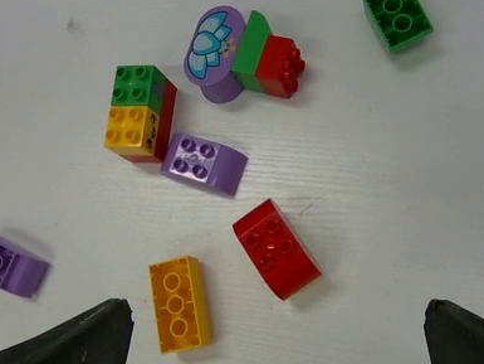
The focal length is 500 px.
If the camera pans steadily, which direction, left or right, makes the lone green brick near (399, 13) drop out of view soonest? Answer: Left.
Measuring the orange-yellow brick near (180, 304)'s sideways offset from the gripper along the camera's left-to-right axis, is it positive or negative? Answer: Negative.
If the wrist rolled 180 degrees so the camera is upside down, would the lone green brick near (399, 13) show up to the right or left of the red brick near (277, 248)? Answer: Left.
A person faces the camera. To push the red brick near (277, 248) toward the small purple brick near (9, 263), which way should they slide it, their right or left? Answer: Right.
Is the x-value of the small purple brick near (9, 263) larger than that of the curved purple brick near (204, 164) in the image? Answer: No.
